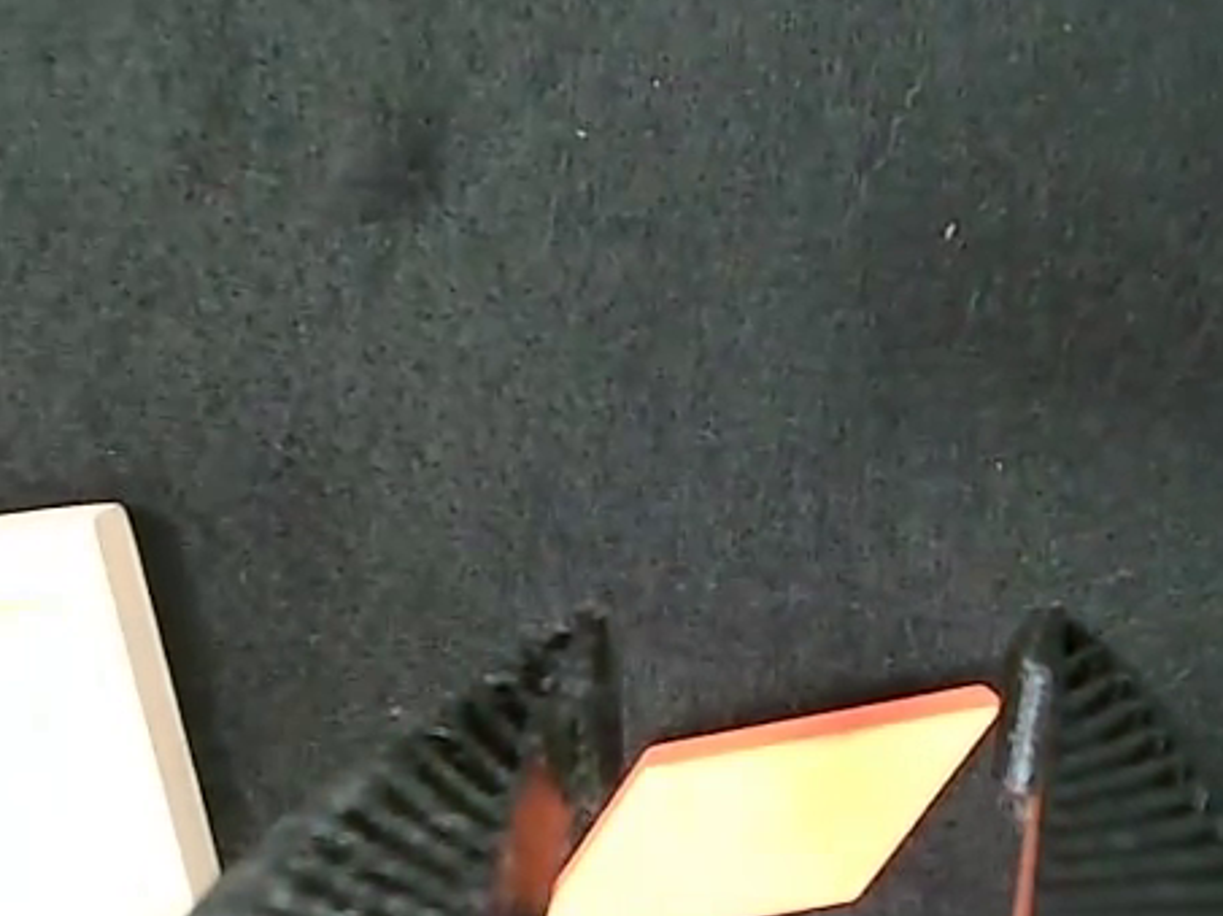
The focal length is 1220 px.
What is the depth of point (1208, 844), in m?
0.096
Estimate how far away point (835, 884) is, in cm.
16.8
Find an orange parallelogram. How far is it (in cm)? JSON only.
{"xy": [768, 820], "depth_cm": 16.5}
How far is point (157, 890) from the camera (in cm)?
17.5
